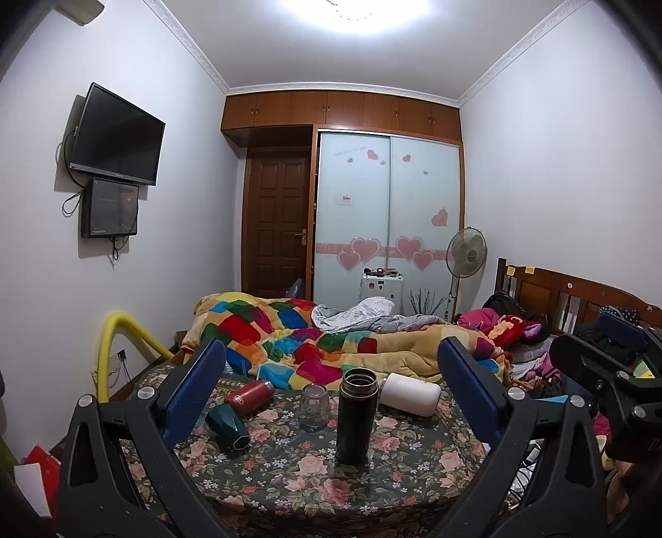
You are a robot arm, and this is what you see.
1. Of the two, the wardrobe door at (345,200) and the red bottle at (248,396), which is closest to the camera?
the red bottle
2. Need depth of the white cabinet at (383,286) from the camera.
2.15 meters
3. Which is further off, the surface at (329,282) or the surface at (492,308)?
the surface at (329,282)
